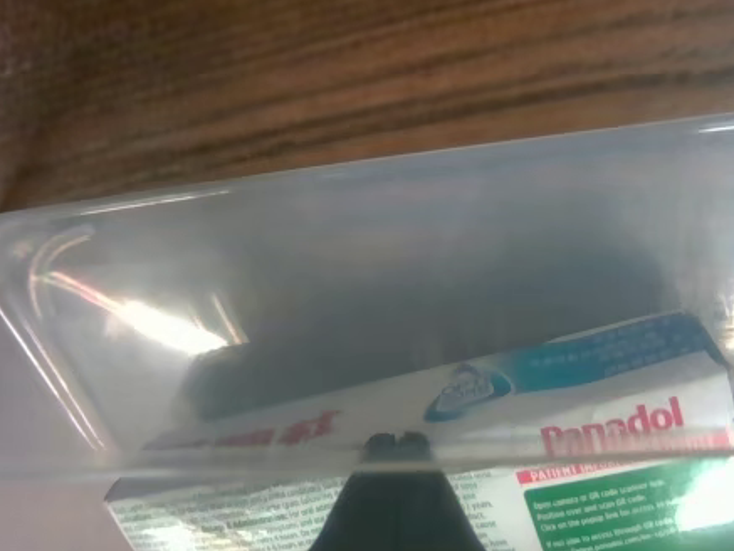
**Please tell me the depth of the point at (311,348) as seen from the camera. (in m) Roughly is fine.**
Looks like 0.12 metres.

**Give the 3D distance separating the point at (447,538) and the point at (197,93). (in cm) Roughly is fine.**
It's about 8 centimetres.

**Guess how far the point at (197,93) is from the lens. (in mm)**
Maybe 95 millimetres.

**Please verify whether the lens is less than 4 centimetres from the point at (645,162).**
No.

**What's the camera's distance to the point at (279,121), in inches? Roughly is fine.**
It's about 4 inches away.

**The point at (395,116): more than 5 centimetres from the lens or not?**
Yes.

